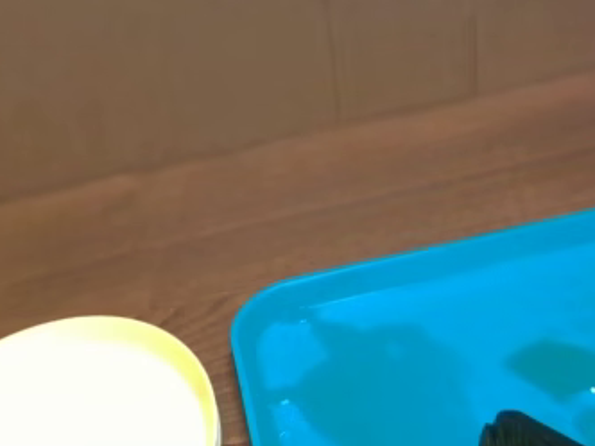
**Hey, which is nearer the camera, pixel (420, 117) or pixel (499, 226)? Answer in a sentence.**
Pixel (499, 226) is closer.

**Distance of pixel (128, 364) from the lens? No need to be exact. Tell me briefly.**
Looks like 32 centimetres.

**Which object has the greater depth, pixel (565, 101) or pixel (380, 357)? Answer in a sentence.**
Pixel (565, 101) lies farther out.

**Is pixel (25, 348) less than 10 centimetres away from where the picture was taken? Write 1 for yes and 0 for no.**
0

